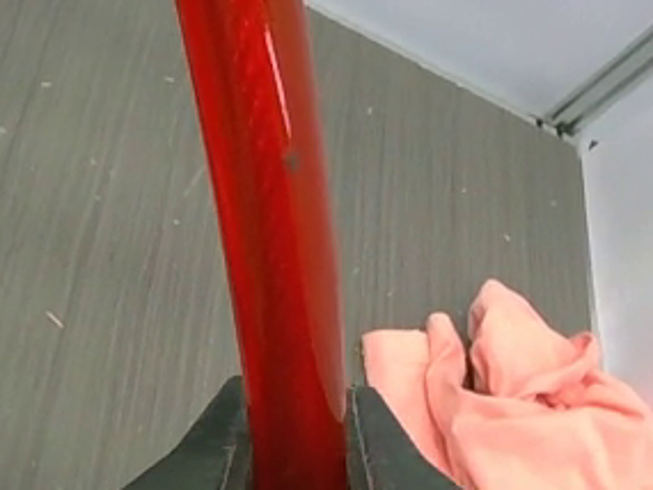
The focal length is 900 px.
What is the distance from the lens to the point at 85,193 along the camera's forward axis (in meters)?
0.64

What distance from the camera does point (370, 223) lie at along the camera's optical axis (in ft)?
2.53

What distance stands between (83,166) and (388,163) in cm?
28.7

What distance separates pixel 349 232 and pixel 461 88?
264 mm

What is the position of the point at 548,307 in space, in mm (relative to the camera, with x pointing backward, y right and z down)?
(-836, 206, 59)

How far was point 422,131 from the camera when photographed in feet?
2.84

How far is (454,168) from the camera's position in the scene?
2.831 ft

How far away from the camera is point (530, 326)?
71.3 cm

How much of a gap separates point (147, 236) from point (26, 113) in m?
0.12

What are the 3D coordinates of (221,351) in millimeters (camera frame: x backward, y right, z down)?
(-631, -74, 76)

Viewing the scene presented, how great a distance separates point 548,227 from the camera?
35.24 inches

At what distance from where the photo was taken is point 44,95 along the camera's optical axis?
66.1 cm

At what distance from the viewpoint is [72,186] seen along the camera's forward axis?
0.63 meters

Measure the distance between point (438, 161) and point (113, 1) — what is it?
32.5 cm

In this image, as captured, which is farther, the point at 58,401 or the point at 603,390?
the point at 603,390

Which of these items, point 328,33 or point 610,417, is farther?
point 328,33

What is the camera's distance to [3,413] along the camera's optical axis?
0.53 m

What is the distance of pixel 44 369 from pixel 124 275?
9.2cm

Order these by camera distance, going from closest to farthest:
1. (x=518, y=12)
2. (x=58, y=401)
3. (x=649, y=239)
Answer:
1. (x=58, y=401)
2. (x=649, y=239)
3. (x=518, y=12)

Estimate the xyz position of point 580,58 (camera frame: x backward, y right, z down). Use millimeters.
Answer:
(-973, 271, -198)

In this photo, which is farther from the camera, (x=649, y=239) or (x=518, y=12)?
(x=518, y=12)

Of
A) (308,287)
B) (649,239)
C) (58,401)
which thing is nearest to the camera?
(308,287)

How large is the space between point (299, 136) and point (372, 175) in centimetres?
71.1
